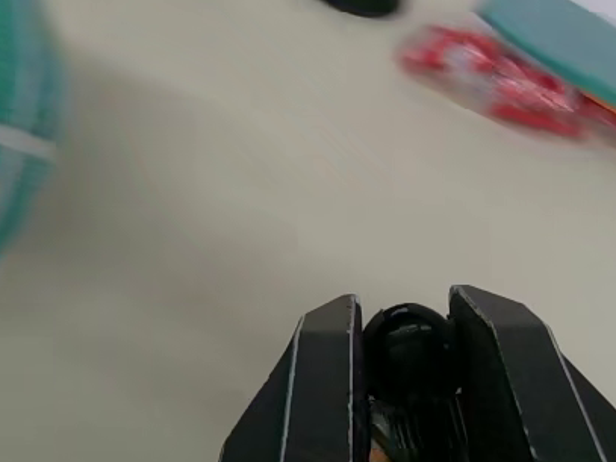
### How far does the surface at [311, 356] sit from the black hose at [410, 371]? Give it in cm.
2.0 centimetres

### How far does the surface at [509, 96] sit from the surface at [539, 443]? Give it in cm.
39.8 centimetres

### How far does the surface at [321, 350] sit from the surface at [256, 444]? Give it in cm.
1.6 centimetres

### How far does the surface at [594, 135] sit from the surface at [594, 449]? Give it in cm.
45.5 centimetres

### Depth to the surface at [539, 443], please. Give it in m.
0.059 metres

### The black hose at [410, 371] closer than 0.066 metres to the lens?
No

